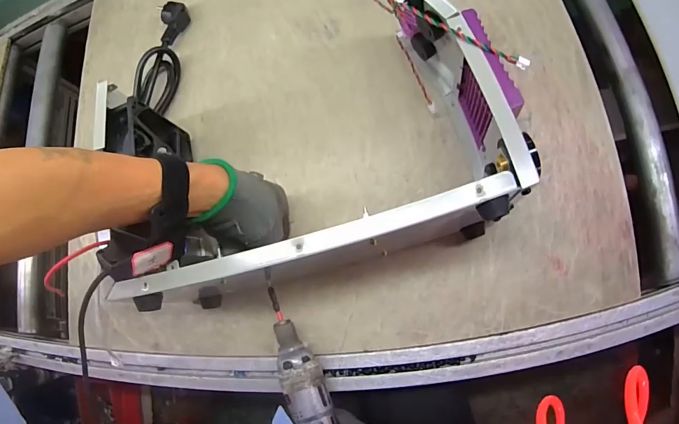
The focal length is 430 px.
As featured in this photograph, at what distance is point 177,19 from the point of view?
504mm

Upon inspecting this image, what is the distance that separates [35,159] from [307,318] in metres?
0.307

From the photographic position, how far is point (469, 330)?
1.325 feet

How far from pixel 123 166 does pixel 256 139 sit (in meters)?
0.242

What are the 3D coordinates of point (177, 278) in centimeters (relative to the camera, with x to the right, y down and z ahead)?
(-12.2, 5.3, 31.1)

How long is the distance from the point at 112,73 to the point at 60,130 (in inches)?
9.05

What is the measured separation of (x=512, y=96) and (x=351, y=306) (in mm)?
253

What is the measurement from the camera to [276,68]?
0.495 metres

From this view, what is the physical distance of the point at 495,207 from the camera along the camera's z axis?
279mm

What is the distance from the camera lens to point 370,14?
480mm

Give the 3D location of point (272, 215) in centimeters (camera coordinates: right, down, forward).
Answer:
(-5.7, 0.3, 36.5)

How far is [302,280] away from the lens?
432 millimetres

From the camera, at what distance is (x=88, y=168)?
0.226 m

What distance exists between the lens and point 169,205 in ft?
0.902

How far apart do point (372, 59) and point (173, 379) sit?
43.7cm

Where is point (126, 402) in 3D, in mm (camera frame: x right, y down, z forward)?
(-451, 445, 814)

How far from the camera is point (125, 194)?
9.94 inches

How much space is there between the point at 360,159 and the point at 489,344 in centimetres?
23.6
